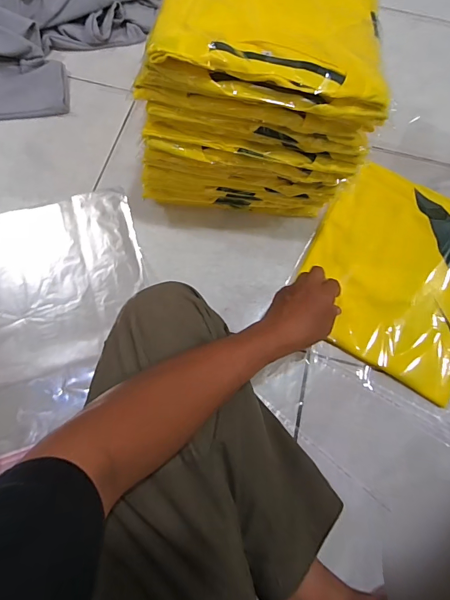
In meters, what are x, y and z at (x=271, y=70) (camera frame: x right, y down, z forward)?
(0.048, -0.243, 0.372)

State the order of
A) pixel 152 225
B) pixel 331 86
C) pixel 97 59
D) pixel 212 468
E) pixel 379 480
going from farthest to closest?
pixel 97 59
pixel 152 225
pixel 379 480
pixel 212 468
pixel 331 86

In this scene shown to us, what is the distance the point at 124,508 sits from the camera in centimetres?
39.7

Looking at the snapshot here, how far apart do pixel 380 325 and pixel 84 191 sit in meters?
0.539

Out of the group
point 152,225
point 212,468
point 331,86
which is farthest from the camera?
point 152,225

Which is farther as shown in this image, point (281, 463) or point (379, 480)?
point (379, 480)

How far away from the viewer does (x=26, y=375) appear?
1.871 ft

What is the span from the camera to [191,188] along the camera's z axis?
0.548 metres

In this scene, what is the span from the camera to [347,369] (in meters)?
0.578

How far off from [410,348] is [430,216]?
9.10 inches

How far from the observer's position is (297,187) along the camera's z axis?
0.521m

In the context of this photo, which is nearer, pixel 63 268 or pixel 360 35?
pixel 360 35

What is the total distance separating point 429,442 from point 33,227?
681 mm

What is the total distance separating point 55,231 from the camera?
0.625 metres

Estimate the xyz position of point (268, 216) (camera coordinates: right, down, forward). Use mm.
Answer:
(74, -147, 635)

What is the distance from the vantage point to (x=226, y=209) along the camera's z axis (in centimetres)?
63.8

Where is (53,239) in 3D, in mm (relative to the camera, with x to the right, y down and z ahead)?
(-273, -102, 619)

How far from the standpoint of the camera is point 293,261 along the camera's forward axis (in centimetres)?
60.6

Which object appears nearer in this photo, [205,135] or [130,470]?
[130,470]

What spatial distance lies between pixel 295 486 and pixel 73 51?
34.10 inches

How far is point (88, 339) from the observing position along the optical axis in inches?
23.01

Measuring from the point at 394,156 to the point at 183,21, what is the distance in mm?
480

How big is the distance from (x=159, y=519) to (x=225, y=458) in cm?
8.3
